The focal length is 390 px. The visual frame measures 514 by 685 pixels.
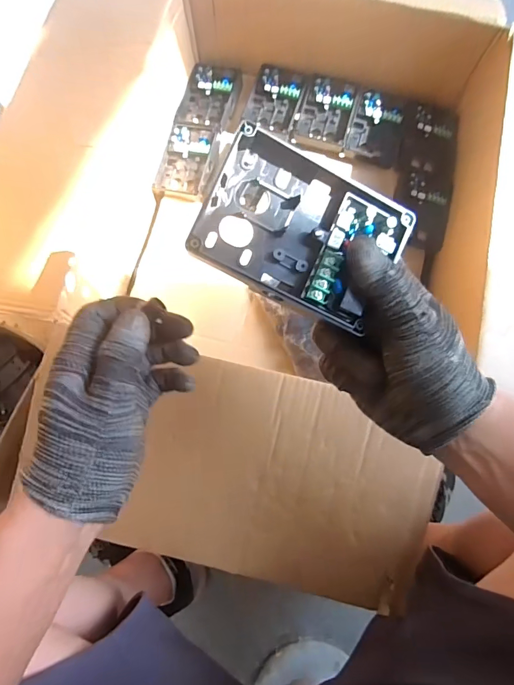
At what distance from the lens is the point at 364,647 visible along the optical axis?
1.387 ft

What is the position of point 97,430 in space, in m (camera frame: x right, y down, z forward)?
(-0.093, 0.051, 0.230)

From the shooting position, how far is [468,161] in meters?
0.607

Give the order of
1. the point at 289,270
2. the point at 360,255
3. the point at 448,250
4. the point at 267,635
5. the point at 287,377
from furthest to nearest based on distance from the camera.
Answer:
the point at 267,635 → the point at 448,250 → the point at 287,377 → the point at 289,270 → the point at 360,255

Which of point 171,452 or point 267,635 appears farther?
point 267,635

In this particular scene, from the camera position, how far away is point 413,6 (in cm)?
55.3

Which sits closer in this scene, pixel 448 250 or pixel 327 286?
pixel 327 286

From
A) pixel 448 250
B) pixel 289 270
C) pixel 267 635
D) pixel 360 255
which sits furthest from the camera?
pixel 267 635

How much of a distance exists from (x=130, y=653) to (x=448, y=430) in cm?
35.5

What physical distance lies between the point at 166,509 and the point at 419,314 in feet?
1.138

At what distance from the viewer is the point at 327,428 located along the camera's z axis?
0.430m

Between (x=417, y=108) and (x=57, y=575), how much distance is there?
782 mm

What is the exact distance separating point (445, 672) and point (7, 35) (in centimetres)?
146.6

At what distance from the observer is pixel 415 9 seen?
0.559 meters

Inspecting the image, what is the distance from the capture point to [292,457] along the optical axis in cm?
43.1

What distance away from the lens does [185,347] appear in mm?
296

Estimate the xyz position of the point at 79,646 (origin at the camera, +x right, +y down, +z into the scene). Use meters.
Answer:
(-0.158, 0.270, 0.351)

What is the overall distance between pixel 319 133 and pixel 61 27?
0.418 m

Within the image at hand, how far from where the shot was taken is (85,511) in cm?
23.1

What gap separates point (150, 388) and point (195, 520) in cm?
20.5

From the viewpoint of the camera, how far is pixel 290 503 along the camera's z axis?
435 millimetres

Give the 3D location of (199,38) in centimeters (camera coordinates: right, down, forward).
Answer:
(-9.4, -50.1, 65.0)

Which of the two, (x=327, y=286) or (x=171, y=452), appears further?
(x=171, y=452)
